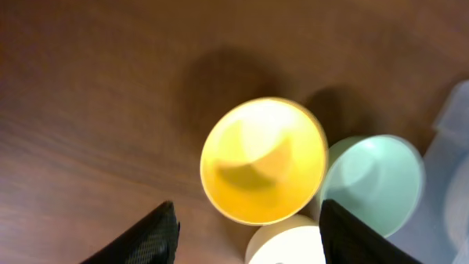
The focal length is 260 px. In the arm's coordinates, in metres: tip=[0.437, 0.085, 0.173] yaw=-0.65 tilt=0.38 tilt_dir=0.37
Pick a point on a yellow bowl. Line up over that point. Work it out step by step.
Yellow bowl: at (265, 150)
Spot straight below the gripper: (217, 135)
Offset right in the image ≈ 0.054 m
Offset up in the image ≈ -0.022 m
Image right, in the arm's axes = (cos(yaw), sin(yaw)) = (cos(-0.65), sin(-0.65)) = (0.796, -0.605)
Image up, in the arm's axes = (-sin(yaw), cos(yaw)) = (0.605, 0.796)
Move = offset right * image right + offset up * image up = 0.054 * (0.796, -0.605) + (-0.022) * (0.605, 0.796) = (0.030, -0.050) m
New position = tip + move = (0.437, 0.085) + (0.030, -0.050) = (0.467, 0.035) m
Length of the move = sqrt(0.030^2 + (-0.050)^2) = 0.058 m
Lined up before moving (within 0.02 m)? 0.058 >= 0.02, so no
